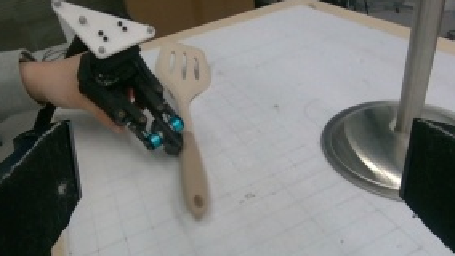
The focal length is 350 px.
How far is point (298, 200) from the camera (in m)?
0.29
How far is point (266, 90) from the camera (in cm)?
45.2
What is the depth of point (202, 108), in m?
0.44
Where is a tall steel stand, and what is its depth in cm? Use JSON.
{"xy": [366, 133], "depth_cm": 33.4}
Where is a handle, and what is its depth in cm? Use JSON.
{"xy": [193, 172], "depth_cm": 31.7}
